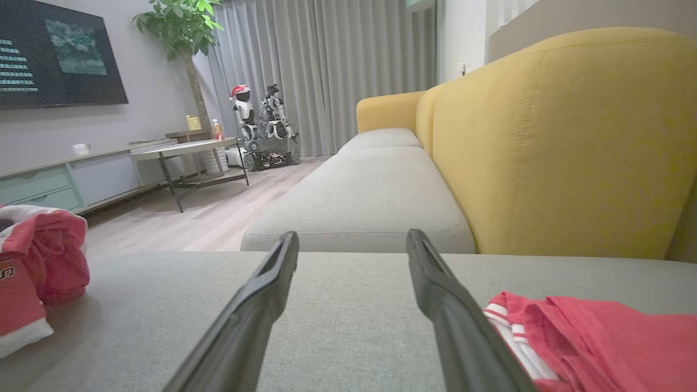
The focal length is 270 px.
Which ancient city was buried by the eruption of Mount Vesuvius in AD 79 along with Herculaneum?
Pompeii was buried along with Herculaneum.
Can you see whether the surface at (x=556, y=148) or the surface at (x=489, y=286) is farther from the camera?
The surface at (x=556, y=148).
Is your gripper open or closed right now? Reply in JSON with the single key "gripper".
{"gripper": "open"}
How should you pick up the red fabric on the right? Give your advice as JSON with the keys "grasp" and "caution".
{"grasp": "pinch a raised fold of the fabric between the fingers and lift slowly", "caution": "avoid pinching the seat cushion underneath"}
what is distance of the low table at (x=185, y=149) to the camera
Approximately 1956 mm.
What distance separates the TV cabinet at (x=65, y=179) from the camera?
Approximately 1717 mm.
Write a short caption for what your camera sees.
Robot gripper over a living room sofa
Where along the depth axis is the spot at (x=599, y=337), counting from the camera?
Approximately 169 mm.
